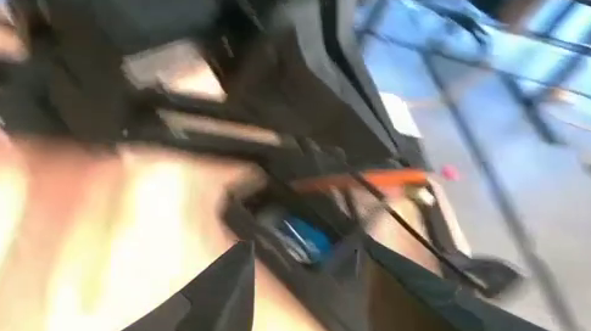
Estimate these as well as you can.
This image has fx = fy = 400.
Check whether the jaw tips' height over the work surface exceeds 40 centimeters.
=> no
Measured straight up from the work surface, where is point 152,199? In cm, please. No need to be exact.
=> approx. 0 centimeters
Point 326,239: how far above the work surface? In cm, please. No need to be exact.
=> approx. 3 centimeters
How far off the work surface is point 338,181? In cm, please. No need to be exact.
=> approx. 7 centimeters
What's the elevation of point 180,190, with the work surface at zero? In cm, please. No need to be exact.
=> approx. 0 centimeters
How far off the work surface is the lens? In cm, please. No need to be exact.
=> approx. 28 centimeters
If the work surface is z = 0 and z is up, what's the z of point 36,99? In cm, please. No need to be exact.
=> approx. 2 centimeters
